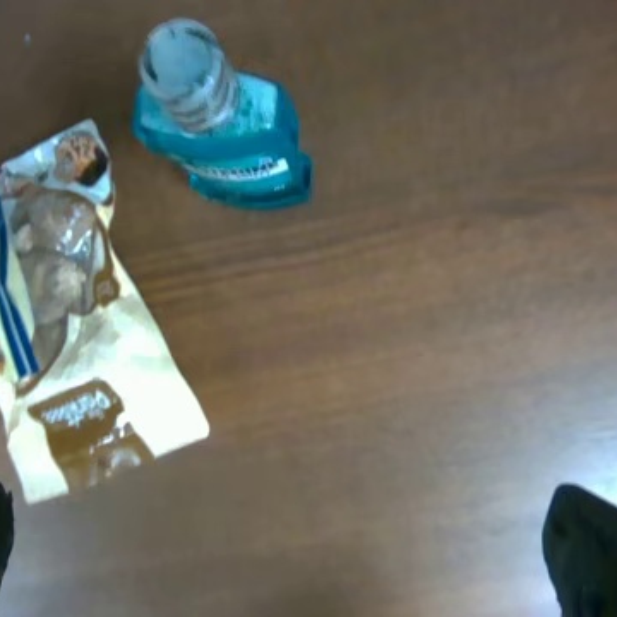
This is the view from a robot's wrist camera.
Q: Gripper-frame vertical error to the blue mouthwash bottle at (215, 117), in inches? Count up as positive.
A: 1.9
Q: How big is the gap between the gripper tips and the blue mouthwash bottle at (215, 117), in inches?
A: 7.0
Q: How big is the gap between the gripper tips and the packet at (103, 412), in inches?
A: 11.0
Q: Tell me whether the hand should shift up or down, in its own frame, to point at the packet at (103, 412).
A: down
